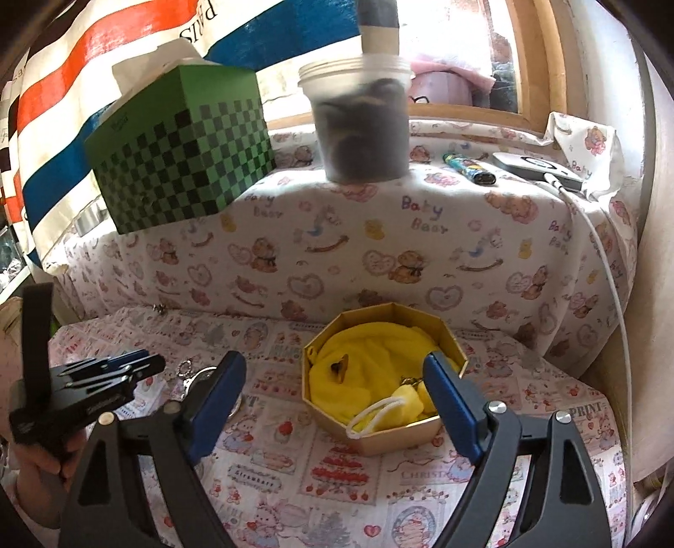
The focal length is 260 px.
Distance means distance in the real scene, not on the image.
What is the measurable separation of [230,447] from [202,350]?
12.8cm

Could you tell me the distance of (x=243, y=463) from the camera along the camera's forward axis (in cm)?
15.6

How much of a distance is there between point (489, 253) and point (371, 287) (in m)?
0.110

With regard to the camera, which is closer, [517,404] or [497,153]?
[517,404]

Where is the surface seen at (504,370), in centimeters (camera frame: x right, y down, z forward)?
(15.9, 8.1, 19.6)

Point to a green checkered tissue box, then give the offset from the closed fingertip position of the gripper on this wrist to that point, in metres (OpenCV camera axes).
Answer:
(181, 151), offset (-0.122, -0.141, 0.028)

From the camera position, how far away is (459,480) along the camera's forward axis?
123 millimetres

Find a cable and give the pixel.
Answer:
(604, 261)

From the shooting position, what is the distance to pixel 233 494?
0.133m

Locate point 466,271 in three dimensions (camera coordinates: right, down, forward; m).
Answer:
(0.111, -0.011, 0.200)

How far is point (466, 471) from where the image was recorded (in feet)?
0.418

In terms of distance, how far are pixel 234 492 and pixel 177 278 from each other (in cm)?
25.3

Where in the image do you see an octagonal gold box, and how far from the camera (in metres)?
(381,434), 0.133 metres

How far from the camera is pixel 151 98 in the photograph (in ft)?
0.409

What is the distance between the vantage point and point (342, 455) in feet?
0.522

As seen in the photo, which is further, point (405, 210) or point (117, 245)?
point (117, 245)

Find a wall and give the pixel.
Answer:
[649,337]

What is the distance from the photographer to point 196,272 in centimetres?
27.1

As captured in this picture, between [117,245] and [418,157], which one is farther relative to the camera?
[117,245]

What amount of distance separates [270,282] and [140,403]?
20.4 centimetres

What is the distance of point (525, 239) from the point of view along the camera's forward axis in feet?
0.549

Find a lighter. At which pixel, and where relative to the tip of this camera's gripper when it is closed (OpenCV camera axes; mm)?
(468, 168), offset (111, -134, 52)
